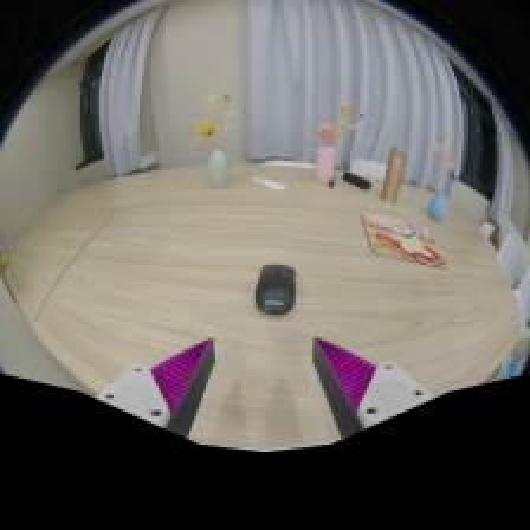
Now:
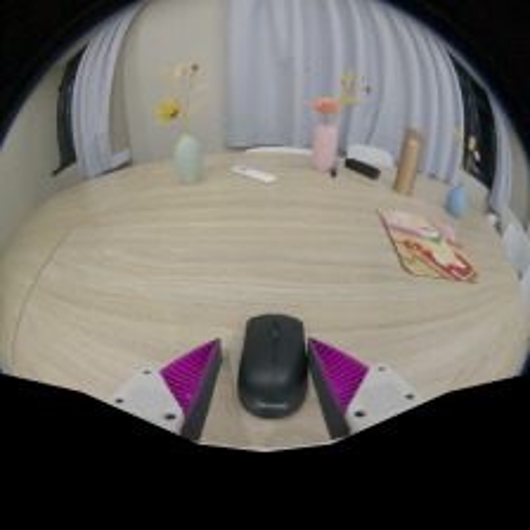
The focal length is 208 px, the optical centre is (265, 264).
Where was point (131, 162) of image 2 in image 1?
[157, 164]
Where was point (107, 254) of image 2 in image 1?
[159, 232]
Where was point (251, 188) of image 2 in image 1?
[267, 194]
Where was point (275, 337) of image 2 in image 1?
[278, 272]
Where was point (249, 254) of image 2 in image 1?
[264, 235]
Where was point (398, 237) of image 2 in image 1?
[372, 231]
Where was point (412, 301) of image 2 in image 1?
[374, 270]
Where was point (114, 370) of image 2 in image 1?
[170, 297]
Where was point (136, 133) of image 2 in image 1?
[162, 139]
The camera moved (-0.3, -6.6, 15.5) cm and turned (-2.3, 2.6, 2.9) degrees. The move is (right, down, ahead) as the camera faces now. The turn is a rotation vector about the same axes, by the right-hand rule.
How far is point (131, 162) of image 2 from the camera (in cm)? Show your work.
Match in image 1: (157, 164)
Lens distortion: too large to triangulate
Depth by eye ≈ 104.1 cm
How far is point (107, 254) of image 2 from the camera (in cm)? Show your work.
Match in image 1: (159, 232)
Lens distortion: too large to triangulate
Depth by eye ≈ 29.7 cm
